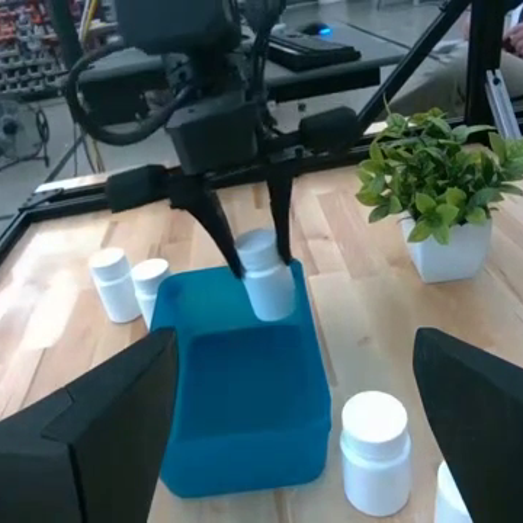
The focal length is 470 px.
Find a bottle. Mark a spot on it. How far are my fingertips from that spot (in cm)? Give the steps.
Where the fingertips would meet: at (299, 351), depth ~ 11.0 cm
Bottle: at (375, 442), depth ~ 24.2 cm
Forward = object depth - fingertip depth = 24.2 - 11.0 = 13.2 cm
Right of the fingertips ~ 5.1 cm
Down from the fingertips ~ 7.0 cm
Straight-line distance = sqrt(forward**2 + right**2 + down**2) = sqrt(13.2**2 + 5.1**2 + 7.0**2) = 15.8 cm
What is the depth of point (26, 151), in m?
3.501
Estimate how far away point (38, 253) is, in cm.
55.4
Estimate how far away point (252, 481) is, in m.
0.285
